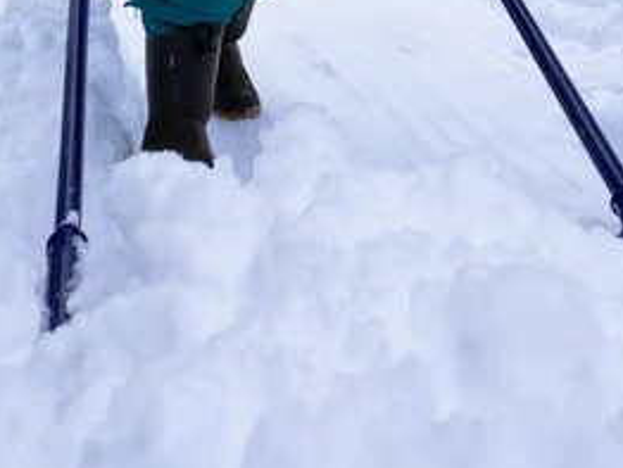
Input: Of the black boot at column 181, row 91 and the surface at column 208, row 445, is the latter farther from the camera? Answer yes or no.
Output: no
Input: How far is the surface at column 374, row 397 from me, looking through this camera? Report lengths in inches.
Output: approximately 54.6 inches
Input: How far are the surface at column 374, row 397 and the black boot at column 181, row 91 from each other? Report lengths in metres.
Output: approximately 0.929 metres
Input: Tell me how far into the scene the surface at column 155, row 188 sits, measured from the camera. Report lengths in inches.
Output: approximately 72.0 inches
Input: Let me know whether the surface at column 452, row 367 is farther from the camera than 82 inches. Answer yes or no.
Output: no
